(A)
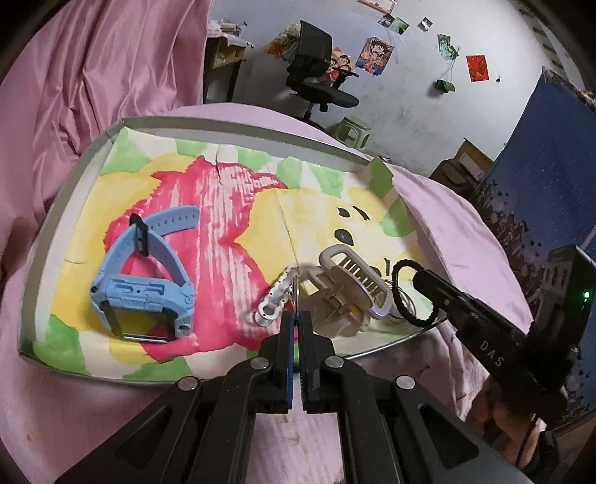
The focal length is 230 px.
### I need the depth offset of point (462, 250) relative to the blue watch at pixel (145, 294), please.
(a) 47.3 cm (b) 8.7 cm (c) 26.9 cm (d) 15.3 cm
(c)

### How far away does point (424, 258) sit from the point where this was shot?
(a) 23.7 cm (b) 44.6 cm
(a)

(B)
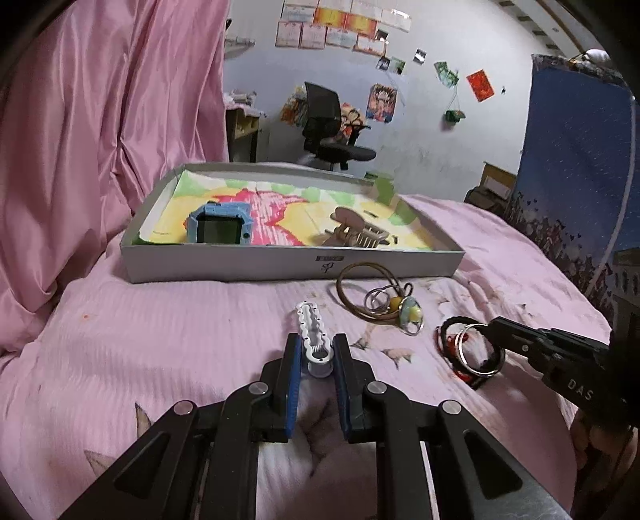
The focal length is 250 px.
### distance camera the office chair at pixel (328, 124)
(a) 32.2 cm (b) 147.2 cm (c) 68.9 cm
(b)

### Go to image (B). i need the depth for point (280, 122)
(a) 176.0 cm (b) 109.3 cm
(a)

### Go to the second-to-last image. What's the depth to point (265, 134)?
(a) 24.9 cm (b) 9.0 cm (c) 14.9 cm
(a)

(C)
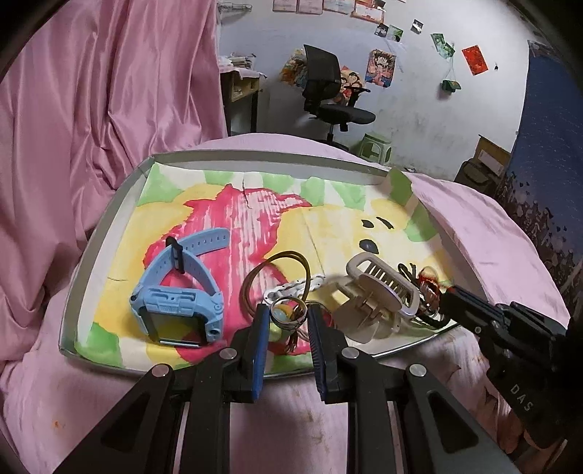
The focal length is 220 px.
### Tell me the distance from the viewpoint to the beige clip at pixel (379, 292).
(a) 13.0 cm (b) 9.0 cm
(a)

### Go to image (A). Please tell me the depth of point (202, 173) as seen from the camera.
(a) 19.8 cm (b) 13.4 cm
(a)

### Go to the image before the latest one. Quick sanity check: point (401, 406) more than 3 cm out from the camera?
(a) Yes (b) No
(a)

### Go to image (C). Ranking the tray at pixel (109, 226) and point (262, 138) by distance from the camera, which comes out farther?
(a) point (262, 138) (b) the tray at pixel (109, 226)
(a)

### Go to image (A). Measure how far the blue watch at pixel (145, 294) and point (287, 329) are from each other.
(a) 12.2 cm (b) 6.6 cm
(b)

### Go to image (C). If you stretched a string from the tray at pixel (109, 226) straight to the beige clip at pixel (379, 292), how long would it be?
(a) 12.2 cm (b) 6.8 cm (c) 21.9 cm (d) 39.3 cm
(c)

